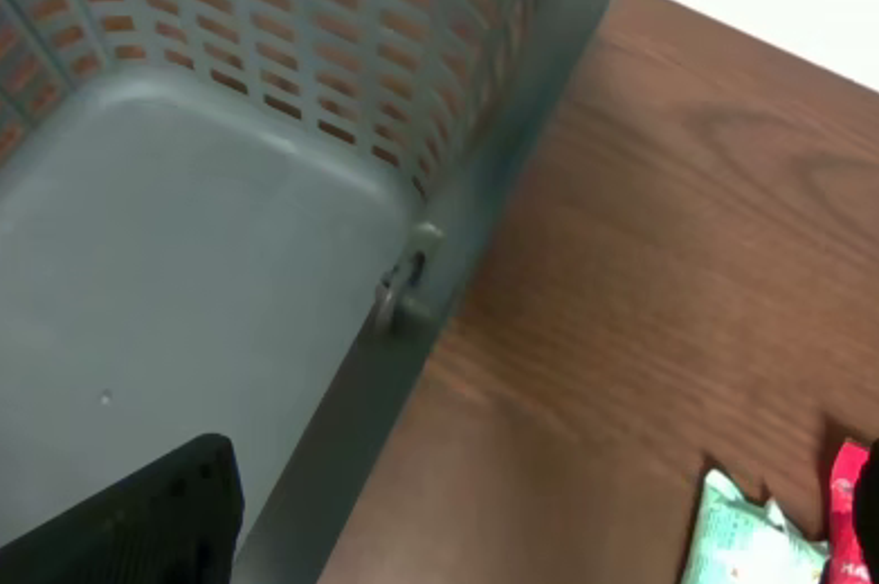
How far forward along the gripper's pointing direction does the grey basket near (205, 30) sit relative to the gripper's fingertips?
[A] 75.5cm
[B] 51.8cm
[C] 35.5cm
[C]
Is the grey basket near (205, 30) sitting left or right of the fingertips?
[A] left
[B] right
[A]
